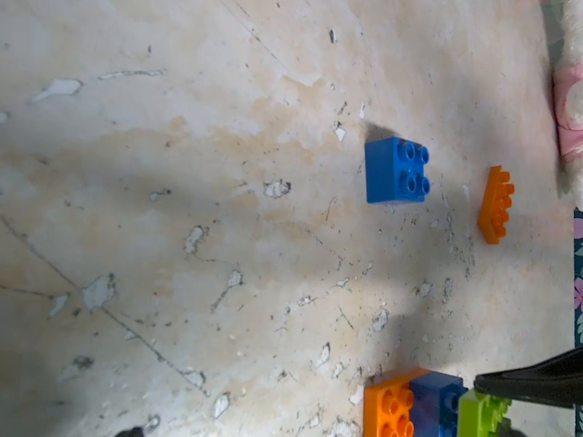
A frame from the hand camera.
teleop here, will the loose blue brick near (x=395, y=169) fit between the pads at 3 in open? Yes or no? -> yes
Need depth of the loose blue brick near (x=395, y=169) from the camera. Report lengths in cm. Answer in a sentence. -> Relative to the camera, the loose blue brick near (x=395, y=169) sits at a depth of 19.4 cm.
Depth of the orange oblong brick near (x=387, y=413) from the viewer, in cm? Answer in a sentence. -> From where the picture was taken, the orange oblong brick near (x=387, y=413) is about 19.5 cm away.
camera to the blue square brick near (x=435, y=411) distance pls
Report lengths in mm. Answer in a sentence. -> The camera sees the blue square brick near (x=435, y=411) at a depth of 199 mm.
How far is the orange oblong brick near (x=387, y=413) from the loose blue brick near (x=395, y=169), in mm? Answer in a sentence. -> Taking depth into account, the orange oblong brick near (x=387, y=413) and the loose blue brick near (x=395, y=169) are 122 mm apart.
